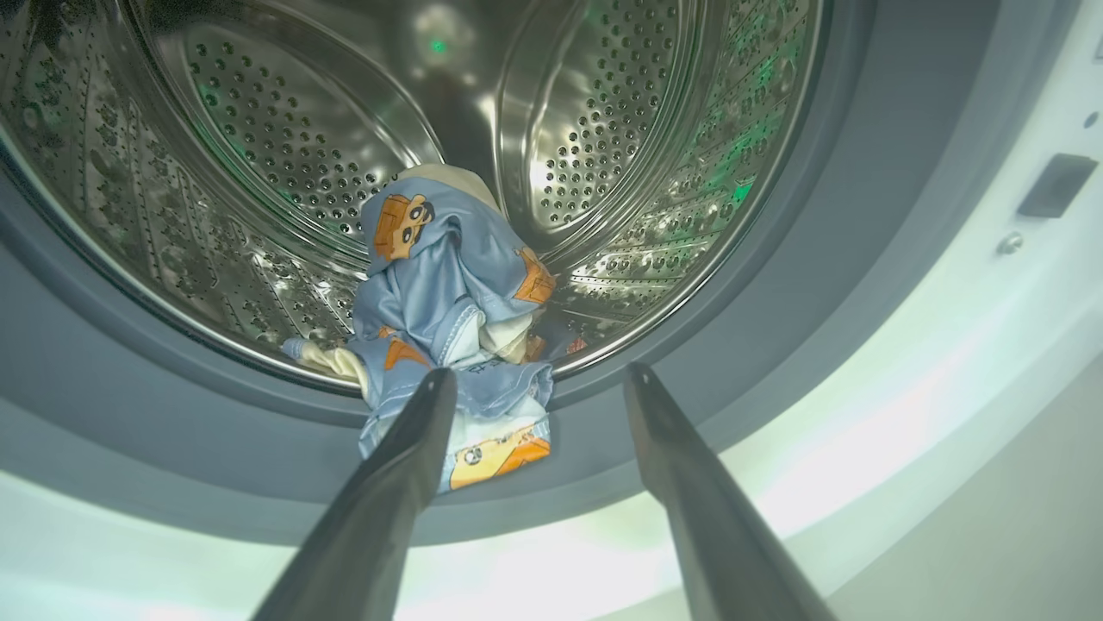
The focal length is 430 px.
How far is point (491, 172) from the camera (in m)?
0.449
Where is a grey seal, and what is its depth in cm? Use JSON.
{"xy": [128, 415], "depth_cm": 14.9}
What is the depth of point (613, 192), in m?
0.501
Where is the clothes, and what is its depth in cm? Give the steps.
Location: (448, 292)
Opposite edges: (363, 397), (542, 263)
Apparent size = sqrt((542 - 363)**2 + (397 - 263)**2) = 224 px
Real size ~ 13.2 cm
Depth = focal length * real size / apparent size = 430 * 13.2 / 224 = 25.3 cm
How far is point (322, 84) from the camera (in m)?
0.390
